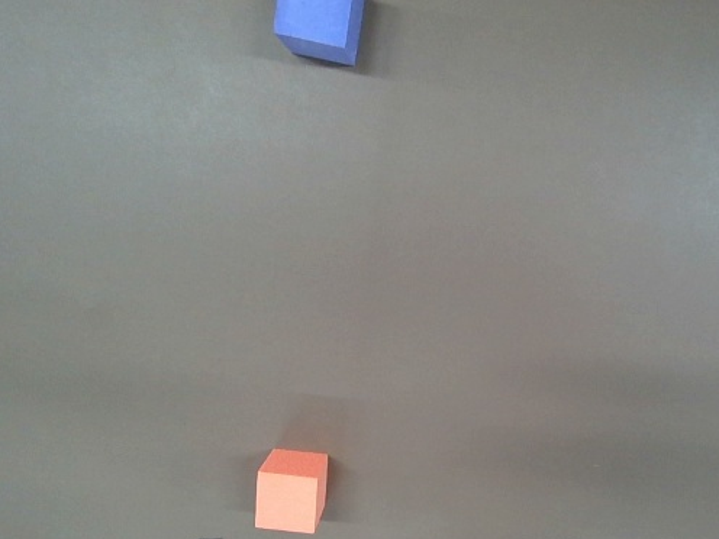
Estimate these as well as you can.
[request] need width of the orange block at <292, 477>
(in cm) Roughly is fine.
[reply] approx. 7cm
